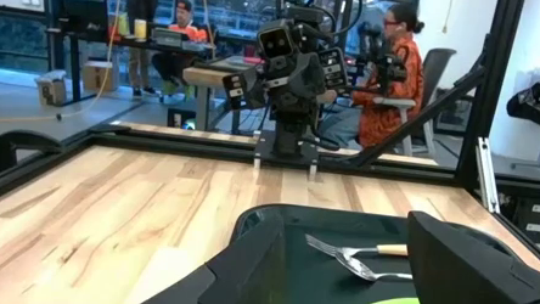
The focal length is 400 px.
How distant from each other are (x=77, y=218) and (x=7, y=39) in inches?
189.39

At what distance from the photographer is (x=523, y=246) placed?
0.532 m

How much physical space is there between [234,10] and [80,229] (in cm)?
417.4

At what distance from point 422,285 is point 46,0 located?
4949mm

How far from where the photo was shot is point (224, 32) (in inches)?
171.75

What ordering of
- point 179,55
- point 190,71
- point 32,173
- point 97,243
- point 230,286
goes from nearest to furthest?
point 230,286
point 97,243
point 32,173
point 190,71
point 179,55

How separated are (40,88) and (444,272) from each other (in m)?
4.707

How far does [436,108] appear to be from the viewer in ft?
2.285

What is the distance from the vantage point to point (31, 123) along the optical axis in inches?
139.44

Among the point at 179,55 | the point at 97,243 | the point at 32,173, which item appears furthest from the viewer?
the point at 179,55

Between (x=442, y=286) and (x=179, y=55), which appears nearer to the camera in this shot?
(x=442, y=286)

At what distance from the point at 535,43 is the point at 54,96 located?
16.051 ft

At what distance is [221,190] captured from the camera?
2.081 feet

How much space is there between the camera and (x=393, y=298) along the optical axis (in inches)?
15.70

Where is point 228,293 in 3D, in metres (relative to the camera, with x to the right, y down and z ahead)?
(-0.007, 0.023, 0.063)

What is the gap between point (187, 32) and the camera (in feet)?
12.257

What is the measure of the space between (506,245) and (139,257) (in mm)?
490

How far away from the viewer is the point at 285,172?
0.741 m

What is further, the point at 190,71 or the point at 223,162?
the point at 190,71

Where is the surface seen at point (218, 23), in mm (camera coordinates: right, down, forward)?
(-546, -1381, 4347)

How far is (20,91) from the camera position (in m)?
4.539

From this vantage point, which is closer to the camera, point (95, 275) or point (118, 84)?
point (95, 275)

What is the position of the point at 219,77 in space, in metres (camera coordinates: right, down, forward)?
(-0.232, -0.351, 1.894)
